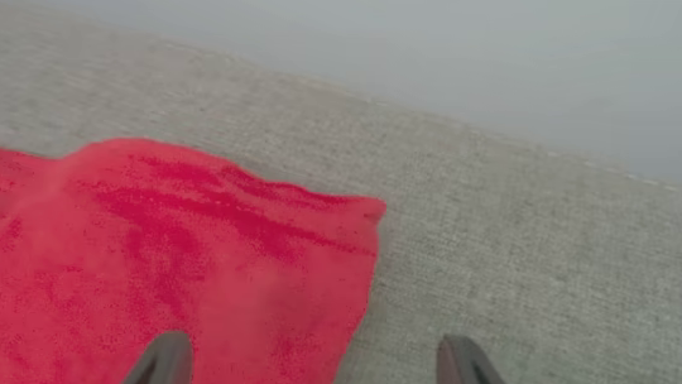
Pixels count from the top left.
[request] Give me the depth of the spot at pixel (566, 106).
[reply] 34.6 centimetres
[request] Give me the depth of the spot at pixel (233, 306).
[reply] 17.7 centimetres
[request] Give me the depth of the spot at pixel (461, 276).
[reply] 18.6 centimetres
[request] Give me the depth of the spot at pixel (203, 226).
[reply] 19.1 centimetres
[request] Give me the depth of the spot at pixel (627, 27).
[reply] 29.6 centimetres
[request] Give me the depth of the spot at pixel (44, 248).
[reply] 18.2 centimetres
